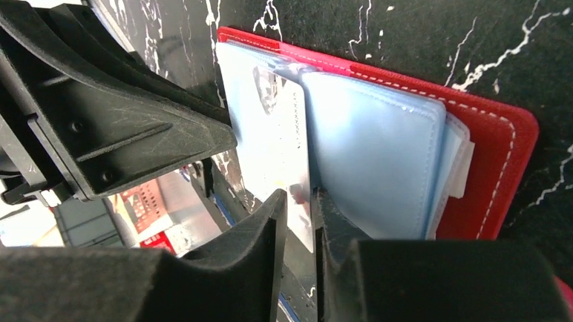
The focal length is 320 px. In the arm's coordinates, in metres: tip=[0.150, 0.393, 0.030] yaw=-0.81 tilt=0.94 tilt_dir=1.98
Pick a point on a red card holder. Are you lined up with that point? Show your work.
Red card holder: pixel (501, 124)
Where the gripper would land if it went straight down: (302, 193)
Gap right in the image ≈ 0.069 m
Gap up in the image ≈ 0.060 m
Image right, in the arm's axes = (cos(yaw), sin(yaw)) = (cos(-0.81), sin(-0.81)) = (0.689, -0.724)
Image up, in the arm's axes = (-sin(yaw), cos(yaw)) = (0.724, 0.689)
Move = gap right × image right + gap up × image up = 0.069 × (0.689, -0.724) + 0.060 × (0.724, 0.689) = (0.091, -0.009) m
Target = tip + move = (0.150, 0.393) + (0.091, -0.009) = (0.241, 0.384) m
Distance to move = √(0.091² + (-0.009)²) = 0.091 m
Lined up (within 0.02 m)? 0.091 ≥ 0.02, so no
